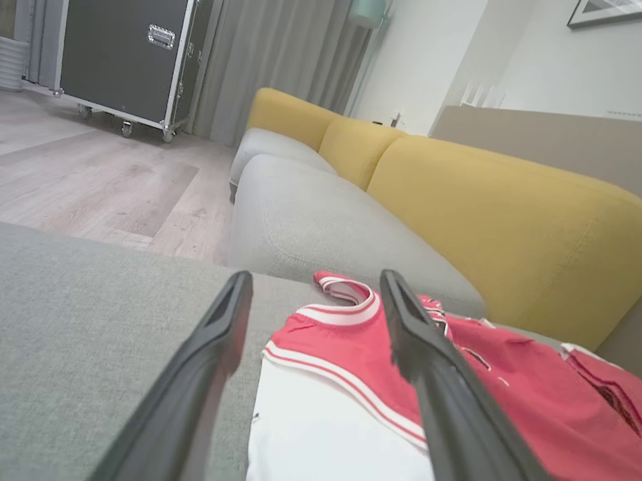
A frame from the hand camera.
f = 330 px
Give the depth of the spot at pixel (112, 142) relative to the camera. I'd estimate 2.01 meters.
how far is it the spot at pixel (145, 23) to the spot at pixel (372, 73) The distance is about 1.88 meters.
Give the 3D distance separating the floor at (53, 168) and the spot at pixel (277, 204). About 1.21 meters apart.
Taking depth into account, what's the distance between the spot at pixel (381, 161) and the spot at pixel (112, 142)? Around 1.66 meters.
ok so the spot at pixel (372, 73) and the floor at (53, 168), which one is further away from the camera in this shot Looks like the spot at pixel (372, 73).
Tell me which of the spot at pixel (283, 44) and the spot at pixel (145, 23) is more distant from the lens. The spot at pixel (283, 44) lies farther out.
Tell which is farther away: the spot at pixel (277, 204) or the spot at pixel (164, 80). The spot at pixel (164, 80) is further away.
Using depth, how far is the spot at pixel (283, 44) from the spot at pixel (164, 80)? About 1.50 meters.
